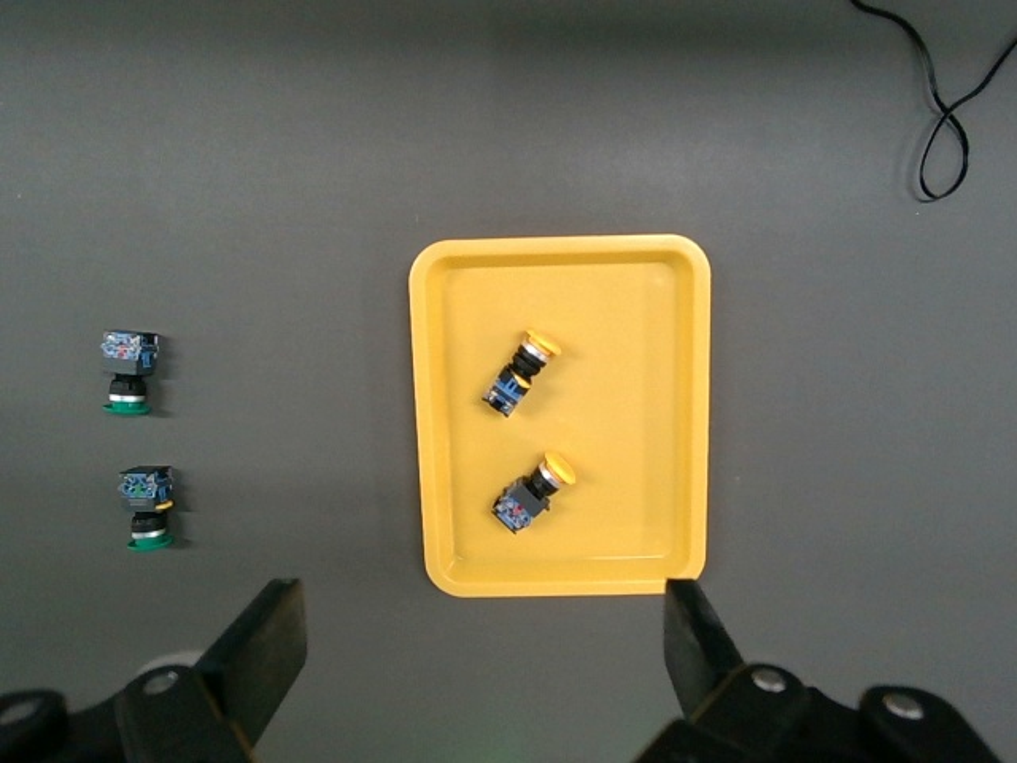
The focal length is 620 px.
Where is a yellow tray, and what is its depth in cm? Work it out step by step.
Pixel: (620, 404)
Edges: (559, 238), (565, 592)
Apparent span = √((565 − 559)² + (592 − 238)²) = 354 px
Real span ≈ 32.9 cm
Depth = focal length × real span ÷ apparent span = 620 × 32.9 ÷ 354 = 57.6 cm
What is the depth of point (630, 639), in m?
0.619
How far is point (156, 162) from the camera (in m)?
0.571
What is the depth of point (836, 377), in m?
0.579
